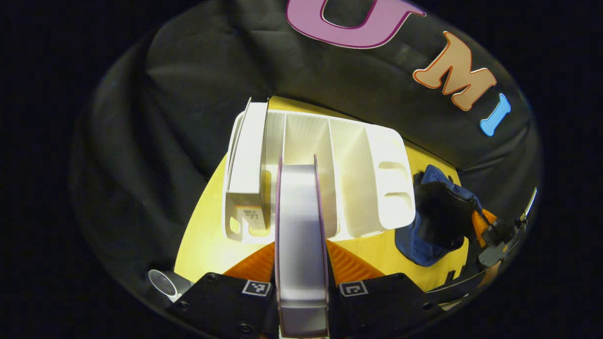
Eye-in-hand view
what is distance of the bookshelf located at <354, 181> to the camera
Use a full sentence.
The depth of the bookshelf located at <354, 181> is 34.4 cm.
closest to cam between the book located at <301, 240> and point <380, 204>? Use a full sentence.
Weighing the book located at <301, 240> against point <380, 204> for camera distance, the nearer is the book located at <301, 240>.
Which is more close to camera, point <267, 281> or point <388, 152>? Use a full sentence.
Between point <388, 152> and point <267, 281>, the nearer to the camera turns out to be point <267, 281>.
